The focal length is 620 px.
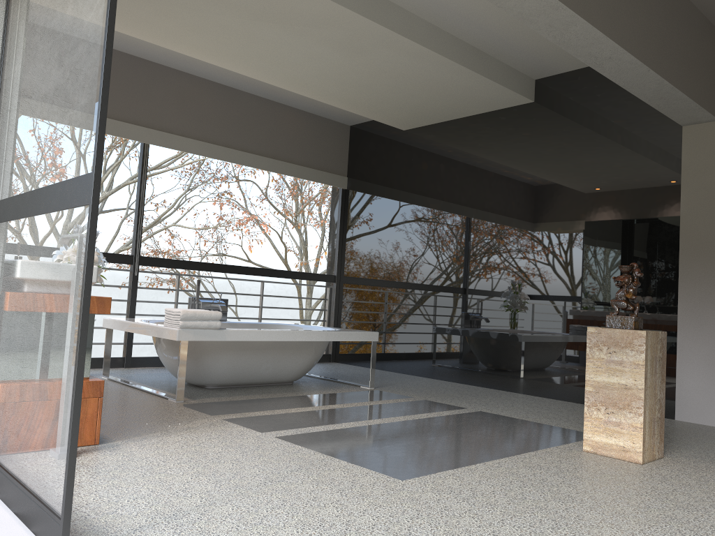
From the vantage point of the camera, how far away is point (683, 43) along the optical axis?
13.9ft

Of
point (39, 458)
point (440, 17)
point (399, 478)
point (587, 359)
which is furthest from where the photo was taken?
point (440, 17)

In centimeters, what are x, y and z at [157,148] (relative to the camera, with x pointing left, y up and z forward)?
(255, 145, 788)

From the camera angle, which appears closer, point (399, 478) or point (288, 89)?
point (399, 478)

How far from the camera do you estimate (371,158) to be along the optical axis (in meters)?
7.55

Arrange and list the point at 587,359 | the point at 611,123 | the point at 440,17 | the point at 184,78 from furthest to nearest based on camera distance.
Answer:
the point at 184,78 → the point at 611,123 → the point at 440,17 → the point at 587,359

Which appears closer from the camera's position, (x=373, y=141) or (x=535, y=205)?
(x=535, y=205)

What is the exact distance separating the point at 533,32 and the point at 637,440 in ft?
10.7

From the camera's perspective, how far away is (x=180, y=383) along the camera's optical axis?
13.9 ft

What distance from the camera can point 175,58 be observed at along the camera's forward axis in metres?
5.99

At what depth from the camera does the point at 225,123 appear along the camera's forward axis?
6650mm

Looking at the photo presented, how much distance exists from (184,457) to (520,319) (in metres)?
3.83

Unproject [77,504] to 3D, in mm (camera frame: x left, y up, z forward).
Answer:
(970, -839, 2142)

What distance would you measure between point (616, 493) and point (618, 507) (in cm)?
21

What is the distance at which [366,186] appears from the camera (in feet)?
24.8

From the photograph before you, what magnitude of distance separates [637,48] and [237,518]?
11.2 feet

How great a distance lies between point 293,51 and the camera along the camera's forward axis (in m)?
5.11

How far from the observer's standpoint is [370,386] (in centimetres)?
548

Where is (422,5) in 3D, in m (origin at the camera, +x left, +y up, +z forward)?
(-0.49, 1.92, 4.64)

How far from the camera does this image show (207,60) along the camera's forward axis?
17.7ft

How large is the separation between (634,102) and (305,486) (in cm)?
437

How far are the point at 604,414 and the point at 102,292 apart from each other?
221 inches

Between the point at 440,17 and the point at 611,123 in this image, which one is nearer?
the point at 440,17
